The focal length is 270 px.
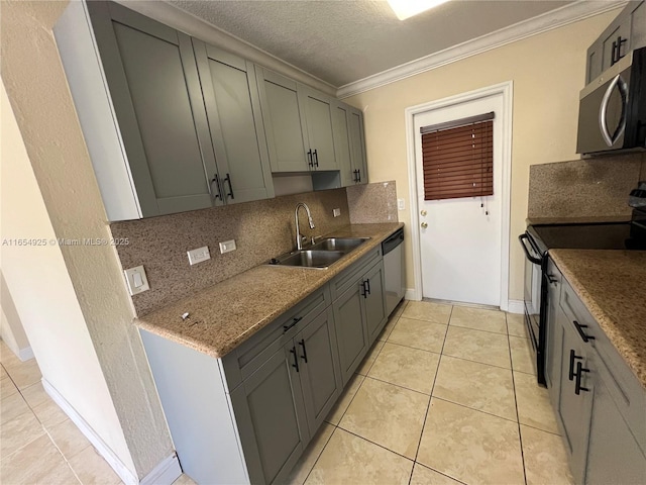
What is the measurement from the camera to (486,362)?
79.9 inches

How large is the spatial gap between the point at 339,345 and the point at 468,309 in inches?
70.5

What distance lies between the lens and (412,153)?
2.78m

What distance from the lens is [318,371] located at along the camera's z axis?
1.52 metres

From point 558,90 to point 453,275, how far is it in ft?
5.94

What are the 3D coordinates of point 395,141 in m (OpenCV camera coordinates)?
(0.77, -1.07, 2.84)

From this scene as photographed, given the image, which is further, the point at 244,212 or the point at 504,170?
the point at 504,170

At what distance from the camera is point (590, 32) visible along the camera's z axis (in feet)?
6.38

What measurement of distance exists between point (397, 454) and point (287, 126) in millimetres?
2087

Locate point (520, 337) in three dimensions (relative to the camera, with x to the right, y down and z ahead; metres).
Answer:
(1.68, 0.81, 2.26)

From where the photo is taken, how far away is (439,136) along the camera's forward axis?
2643 millimetres

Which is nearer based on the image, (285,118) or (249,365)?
(249,365)

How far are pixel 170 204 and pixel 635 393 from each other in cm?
161

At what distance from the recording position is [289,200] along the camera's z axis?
7.68ft

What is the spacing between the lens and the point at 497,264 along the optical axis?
2.66 metres

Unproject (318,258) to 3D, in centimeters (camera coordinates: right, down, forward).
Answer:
(-4, 13, 228)

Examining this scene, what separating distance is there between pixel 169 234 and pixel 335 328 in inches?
44.0

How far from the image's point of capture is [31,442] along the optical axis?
175cm

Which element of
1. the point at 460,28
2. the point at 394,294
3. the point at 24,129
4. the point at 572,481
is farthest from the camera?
the point at 394,294

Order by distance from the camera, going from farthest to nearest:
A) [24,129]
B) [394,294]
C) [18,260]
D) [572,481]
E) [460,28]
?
[394,294] > [460,28] > [18,260] > [572,481] > [24,129]

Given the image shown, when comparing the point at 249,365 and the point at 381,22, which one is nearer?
the point at 249,365

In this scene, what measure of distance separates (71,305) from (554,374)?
2.44 m

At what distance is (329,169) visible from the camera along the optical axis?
2311mm
